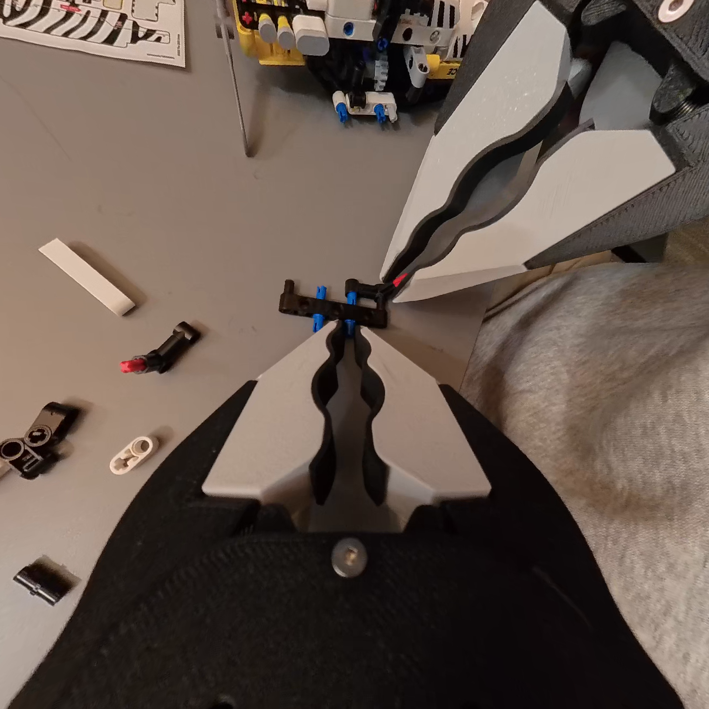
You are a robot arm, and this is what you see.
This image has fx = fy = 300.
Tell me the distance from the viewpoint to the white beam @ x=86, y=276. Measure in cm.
12.0 cm.
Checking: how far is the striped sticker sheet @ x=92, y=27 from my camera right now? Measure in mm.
151 mm.
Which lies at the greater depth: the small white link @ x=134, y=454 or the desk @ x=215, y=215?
The desk.
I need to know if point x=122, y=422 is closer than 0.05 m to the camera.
No.
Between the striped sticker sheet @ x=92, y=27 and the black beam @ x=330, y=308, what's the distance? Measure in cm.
18.8 cm.
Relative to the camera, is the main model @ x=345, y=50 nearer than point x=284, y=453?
No.
